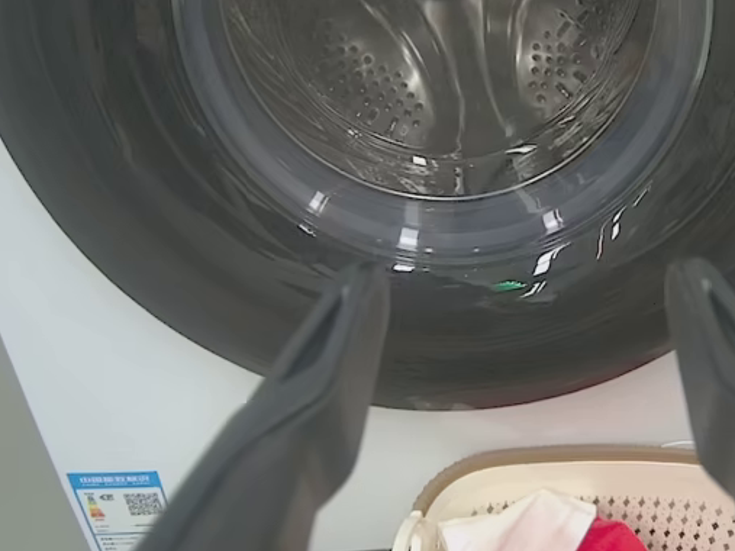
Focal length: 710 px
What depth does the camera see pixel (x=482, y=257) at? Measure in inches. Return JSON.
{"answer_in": 18.8}
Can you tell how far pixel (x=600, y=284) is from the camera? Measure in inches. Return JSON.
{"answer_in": 17.2}
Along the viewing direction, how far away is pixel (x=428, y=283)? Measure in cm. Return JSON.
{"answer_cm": 46.3}
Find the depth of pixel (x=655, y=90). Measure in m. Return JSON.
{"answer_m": 0.407}
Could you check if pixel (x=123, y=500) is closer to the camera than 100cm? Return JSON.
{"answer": true}
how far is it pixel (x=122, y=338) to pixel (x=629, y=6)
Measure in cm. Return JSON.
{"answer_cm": 39.4}
